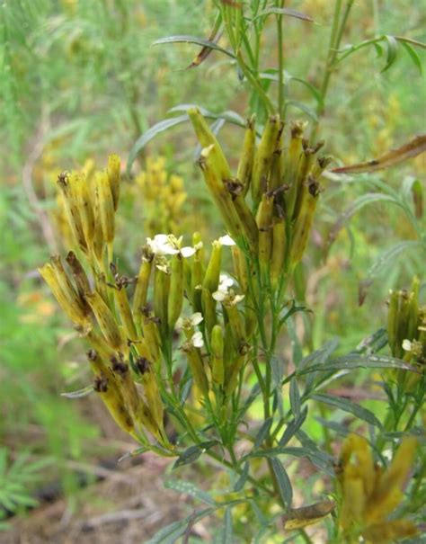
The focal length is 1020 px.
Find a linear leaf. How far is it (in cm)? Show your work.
Pixel: (194, 41)
Endpoints: (155, 40), (233, 53)
Size in pixels = √((233 − 155)² + (53 − 40)²) = 79 px
Real size ≈ 1.0 cm
Depth = focal length × real size / size in pixels = 1020 × 1.0 / 79 = 12.9 cm
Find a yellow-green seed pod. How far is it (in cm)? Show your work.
Pixel: (220, 191)
Endpoints: (204, 147), (238, 239)
Size in pixels = √((238 − 204)² + (239 − 147)²) = 98 px
Real size ≈ 1.2 cm
Depth = focal length × real size / size in pixels = 1020 × 1.2 / 98 = 12.5 cm
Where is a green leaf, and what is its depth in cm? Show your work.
Pixel: (358, 363)
Endpoints: (297, 370), (416, 369)
Size in pixels = √((416 − 297)² + (370 − 369)²) = 119 px
Real size ≈ 1.5 cm
Depth = focal length × real size / size in pixels = 1020 × 1.5 / 119 = 12.9 cm
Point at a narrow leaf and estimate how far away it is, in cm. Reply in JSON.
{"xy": [348, 407], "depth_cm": 13.6}
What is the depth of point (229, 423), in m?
0.135
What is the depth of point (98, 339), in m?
0.121
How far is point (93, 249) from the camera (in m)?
0.130
